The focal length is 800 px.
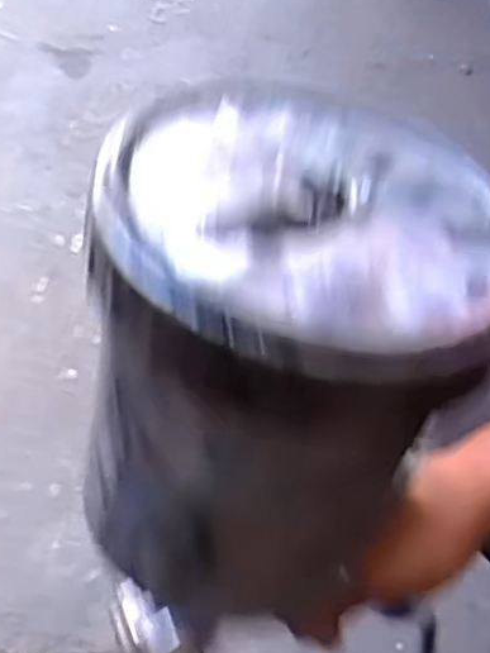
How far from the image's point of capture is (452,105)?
96.1cm

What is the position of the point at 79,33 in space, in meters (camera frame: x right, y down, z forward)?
(-0.217, -0.385, 1.038)

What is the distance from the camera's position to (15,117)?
1009 mm

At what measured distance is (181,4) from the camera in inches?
40.82

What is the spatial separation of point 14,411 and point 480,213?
74.8 cm

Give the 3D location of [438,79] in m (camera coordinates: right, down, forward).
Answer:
(0.241, -0.308, 0.978)

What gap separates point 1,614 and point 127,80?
2.098 ft

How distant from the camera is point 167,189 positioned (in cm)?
16.3

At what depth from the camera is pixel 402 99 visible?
0.981 metres

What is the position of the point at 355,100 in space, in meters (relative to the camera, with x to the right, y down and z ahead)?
(0.137, -0.281, 0.980)

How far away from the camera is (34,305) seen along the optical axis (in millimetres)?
901

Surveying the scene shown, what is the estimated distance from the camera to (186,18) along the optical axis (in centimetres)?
103.2

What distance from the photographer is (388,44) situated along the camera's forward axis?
997 millimetres

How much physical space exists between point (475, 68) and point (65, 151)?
20.35 inches

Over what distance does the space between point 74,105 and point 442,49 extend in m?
0.470

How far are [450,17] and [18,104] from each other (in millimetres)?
564

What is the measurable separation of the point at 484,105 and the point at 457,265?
2.815ft

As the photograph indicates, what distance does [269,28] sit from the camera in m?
1.023
